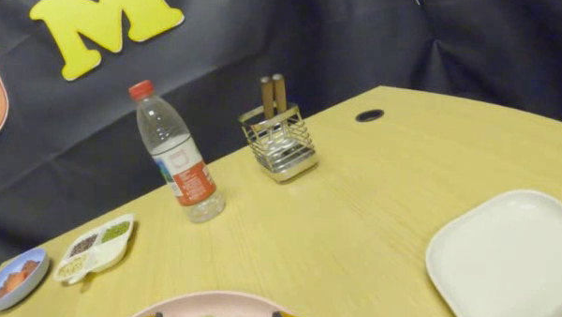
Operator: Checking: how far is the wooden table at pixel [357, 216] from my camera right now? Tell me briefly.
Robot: Looking through the camera, the wooden table at pixel [357, 216] is about 31.3 centimeters away.
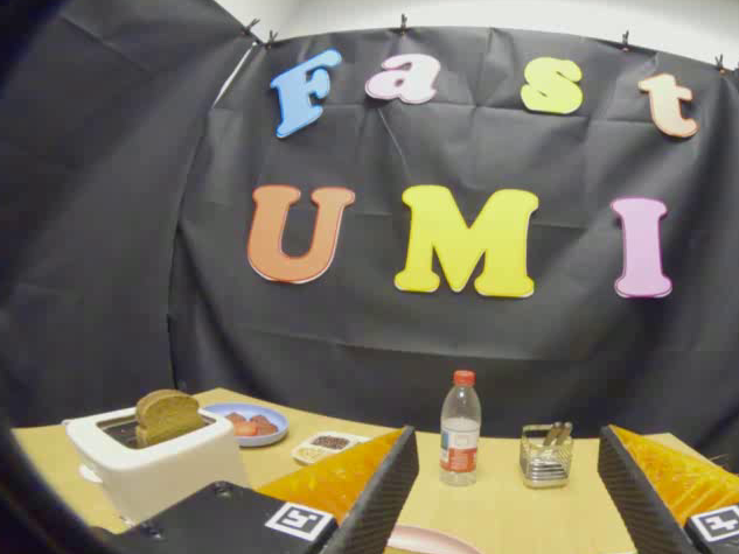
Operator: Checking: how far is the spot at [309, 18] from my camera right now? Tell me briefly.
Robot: Looking through the camera, the spot at [309, 18] is about 137.6 centimeters away.
